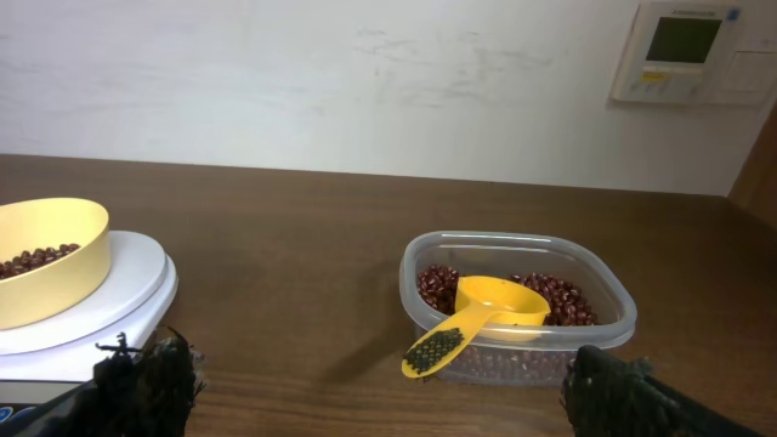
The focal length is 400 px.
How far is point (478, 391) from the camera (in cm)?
29.0
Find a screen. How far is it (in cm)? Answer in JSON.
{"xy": [686, 49], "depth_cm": 51.9}
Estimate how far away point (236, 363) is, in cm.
30.0
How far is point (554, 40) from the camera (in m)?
0.528
